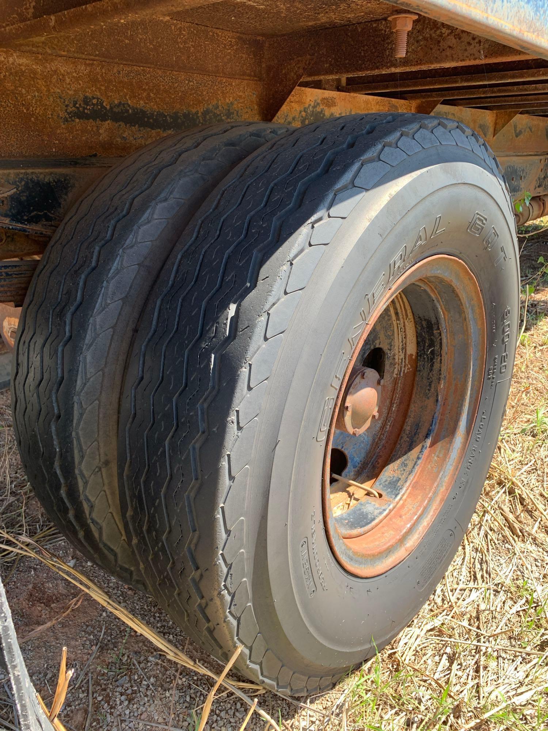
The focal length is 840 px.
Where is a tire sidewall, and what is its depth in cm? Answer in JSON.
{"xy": [300, 405], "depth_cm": 121.7}
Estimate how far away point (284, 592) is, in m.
1.263
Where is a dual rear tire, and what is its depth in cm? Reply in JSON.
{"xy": [285, 391], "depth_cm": 119.4}
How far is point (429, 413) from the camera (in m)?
1.715
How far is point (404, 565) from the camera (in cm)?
155.7
